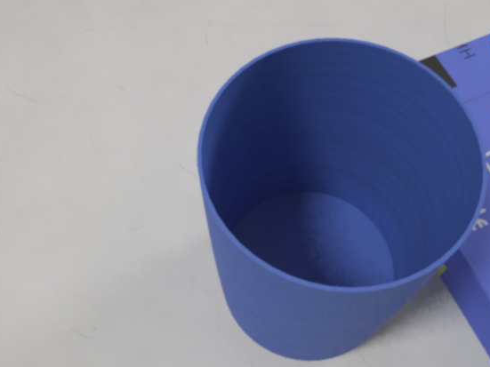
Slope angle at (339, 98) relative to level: 90 degrees
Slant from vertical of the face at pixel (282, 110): 1 degree
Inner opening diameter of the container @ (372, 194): 0.09 m
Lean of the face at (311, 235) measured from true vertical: 90 degrees
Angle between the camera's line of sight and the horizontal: 63 degrees
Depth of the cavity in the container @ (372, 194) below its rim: 0.12 m
